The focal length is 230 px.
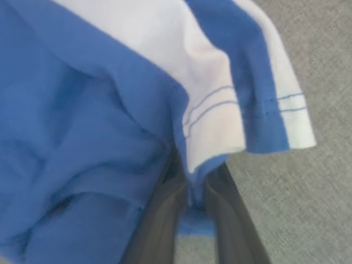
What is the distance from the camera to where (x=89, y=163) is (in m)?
0.113

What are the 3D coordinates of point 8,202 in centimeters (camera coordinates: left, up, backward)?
(8.2, -3.5, -11.7)

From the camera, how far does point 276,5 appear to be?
116 mm

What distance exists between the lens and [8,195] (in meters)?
0.117

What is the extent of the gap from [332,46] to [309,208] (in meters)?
0.085

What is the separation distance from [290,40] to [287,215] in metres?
0.091

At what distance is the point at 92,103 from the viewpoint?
0.114 metres

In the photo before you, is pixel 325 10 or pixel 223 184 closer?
pixel 223 184

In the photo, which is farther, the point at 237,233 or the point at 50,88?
the point at 50,88

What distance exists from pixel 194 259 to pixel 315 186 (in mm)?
73

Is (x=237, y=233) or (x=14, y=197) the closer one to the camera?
(x=237, y=233)

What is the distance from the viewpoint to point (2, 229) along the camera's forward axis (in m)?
0.116

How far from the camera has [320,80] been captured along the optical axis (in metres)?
0.118

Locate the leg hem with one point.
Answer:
(214, 119)

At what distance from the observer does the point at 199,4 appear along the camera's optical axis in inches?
4.08

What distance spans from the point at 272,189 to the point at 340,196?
37 millimetres

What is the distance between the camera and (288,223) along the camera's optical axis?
120 mm

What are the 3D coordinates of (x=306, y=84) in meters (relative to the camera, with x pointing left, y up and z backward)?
(-0.067, 0.024, -0.117)
